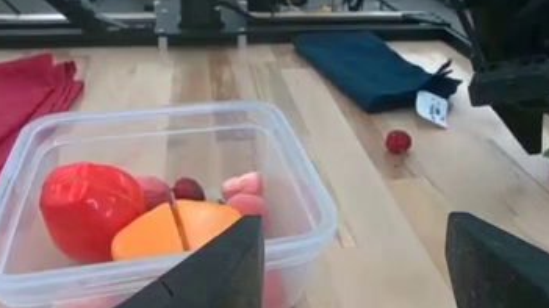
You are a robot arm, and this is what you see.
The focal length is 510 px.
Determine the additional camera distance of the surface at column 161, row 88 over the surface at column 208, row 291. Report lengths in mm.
The surface at column 161, row 88 is 507 mm farther back.

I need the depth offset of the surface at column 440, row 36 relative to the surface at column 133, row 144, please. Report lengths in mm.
by 393 mm

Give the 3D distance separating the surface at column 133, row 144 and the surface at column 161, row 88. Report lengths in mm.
225 mm or so.

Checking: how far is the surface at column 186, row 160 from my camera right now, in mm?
About 385 mm.

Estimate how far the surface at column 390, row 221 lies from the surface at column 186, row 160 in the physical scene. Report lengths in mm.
They're about 157 mm apart.

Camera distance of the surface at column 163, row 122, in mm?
Looks like 362 mm.

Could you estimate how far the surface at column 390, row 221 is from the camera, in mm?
367 mm, roughly.

